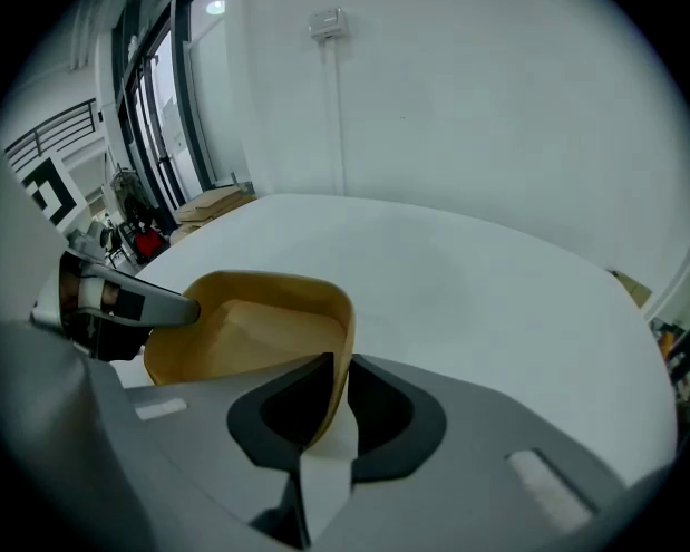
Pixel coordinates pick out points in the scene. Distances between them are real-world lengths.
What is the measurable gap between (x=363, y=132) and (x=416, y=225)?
0.284 m

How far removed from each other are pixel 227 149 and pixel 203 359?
1350 millimetres

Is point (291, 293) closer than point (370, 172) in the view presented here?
Yes

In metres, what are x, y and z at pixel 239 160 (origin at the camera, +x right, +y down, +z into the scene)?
(-0.698, -0.764, 0.870)

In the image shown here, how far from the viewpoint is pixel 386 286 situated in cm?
20.0

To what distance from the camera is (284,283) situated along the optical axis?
0.140 metres

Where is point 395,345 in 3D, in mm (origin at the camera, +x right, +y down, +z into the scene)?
(47, 65, 148)

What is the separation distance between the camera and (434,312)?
16.7 centimetres

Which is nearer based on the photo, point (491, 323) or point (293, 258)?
point (491, 323)

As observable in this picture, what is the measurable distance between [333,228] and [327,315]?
0.701 ft

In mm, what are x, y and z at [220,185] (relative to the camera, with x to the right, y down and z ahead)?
(-1017, -734, 1087)

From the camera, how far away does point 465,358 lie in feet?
0.418

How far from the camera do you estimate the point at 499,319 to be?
14.6 centimetres

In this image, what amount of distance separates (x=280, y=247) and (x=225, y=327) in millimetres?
174

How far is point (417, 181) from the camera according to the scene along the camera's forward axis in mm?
374

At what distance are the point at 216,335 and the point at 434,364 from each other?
0.208m

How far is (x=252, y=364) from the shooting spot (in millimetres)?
127

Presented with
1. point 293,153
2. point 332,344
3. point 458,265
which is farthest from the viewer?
point 293,153

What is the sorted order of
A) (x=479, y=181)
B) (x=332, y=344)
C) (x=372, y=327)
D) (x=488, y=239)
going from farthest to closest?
(x=479, y=181), (x=488, y=239), (x=372, y=327), (x=332, y=344)

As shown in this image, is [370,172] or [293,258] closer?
[293,258]

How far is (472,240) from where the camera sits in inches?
9.96

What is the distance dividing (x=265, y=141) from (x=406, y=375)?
0.672 meters

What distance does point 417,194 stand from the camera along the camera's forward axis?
1.297 feet
